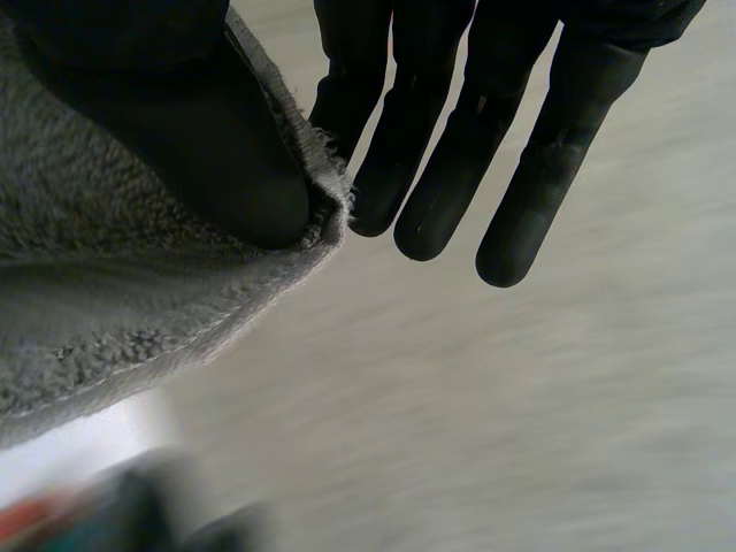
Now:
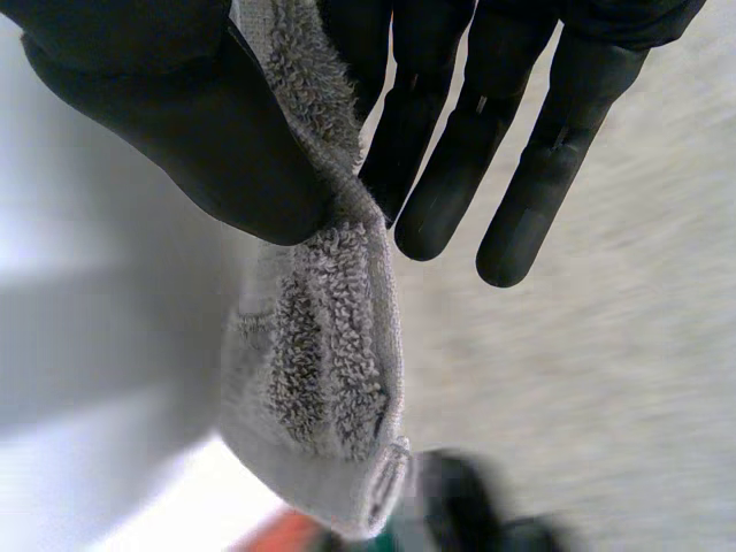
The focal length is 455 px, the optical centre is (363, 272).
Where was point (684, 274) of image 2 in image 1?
[422, 294]
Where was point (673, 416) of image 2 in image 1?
[402, 417]
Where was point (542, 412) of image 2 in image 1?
[295, 412]
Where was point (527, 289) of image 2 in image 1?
[289, 297]
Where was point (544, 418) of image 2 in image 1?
[296, 417]
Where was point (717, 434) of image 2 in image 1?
[434, 431]
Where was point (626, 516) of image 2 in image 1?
[359, 502]
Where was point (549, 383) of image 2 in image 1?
[302, 386]
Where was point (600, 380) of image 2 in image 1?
[347, 384]
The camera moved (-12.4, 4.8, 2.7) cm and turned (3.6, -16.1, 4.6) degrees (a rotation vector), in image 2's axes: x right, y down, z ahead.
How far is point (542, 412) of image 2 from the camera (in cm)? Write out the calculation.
Same point in image 1: (295, 412)
Lens distortion: small
Corrected for the turn = (295, 412) rotated by (-3.6, 16.1, -4.6) degrees = (436, 444)
Disparity in x = 436 − 542 = -106 px
Pixels from centre = 436 − 363 = 73 px
Depth = (focal length × move right − pixels from centre × move ahead) / disparity = (455 × (-12.4) − 73 × 2.7) / (-106) = (-5642 − 197.1) / (-106) = -5839.1 / (-106) = 55.1 cm
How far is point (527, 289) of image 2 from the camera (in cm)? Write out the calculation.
Same point in image 1: (289, 297)
Lens distortion: small
Corrected for the turn = (289, 297) rotated by (-3.6, 16.1, -4.6) degrees = (421, 326)
Disparity in x = 421 − 527 = -106 px
Pixels from centre = 421 − 363 = 58 px
Depth = (focal length × move right − pixels from centre × move ahead) / disparity = (455 × (-12.4) − 58 × 2.7) / (-106) = (-5642 − 156.6) / (-106) = -5798.6 / (-106) = 54.7 cm
